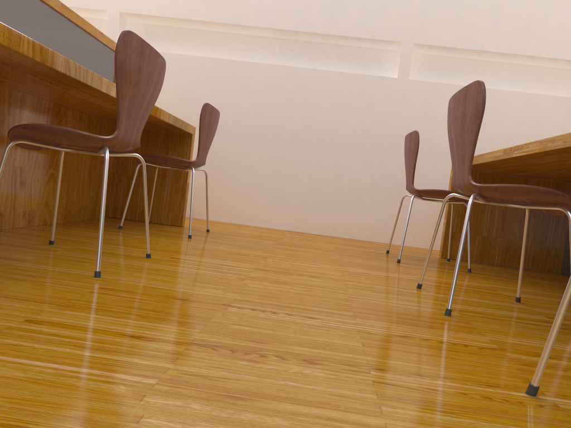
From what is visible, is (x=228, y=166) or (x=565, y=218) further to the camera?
(x=228, y=166)

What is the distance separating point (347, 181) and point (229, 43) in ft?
4.73

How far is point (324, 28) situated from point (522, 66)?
1.54 metres

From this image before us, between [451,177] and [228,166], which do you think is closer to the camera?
[451,177]

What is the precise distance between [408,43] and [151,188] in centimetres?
210

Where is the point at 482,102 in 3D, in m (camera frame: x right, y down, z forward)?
(0.56, -0.32, 1.41)

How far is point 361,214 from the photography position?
3.66 m

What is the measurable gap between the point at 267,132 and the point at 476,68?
167 cm

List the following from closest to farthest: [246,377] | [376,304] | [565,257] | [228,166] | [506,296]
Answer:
[246,377], [376,304], [506,296], [565,257], [228,166]

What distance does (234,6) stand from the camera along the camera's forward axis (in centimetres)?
365

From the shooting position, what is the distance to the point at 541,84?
3744 millimetres

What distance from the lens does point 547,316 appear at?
1.60 metres

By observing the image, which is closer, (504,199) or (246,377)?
(246,377)

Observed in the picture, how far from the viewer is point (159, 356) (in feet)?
2.71

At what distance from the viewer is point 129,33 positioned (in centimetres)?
136

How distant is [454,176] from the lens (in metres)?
1.67

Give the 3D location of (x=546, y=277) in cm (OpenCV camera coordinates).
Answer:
(145, 35, 275)

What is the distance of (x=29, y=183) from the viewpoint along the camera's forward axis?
2.12 meters

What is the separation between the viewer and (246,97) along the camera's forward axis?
3.68 metres

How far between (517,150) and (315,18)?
2.08m

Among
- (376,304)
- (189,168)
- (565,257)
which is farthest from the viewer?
(565,257)

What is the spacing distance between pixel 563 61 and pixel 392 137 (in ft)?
4.37

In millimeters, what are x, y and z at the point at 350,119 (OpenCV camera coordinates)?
(477, -694, 3633)
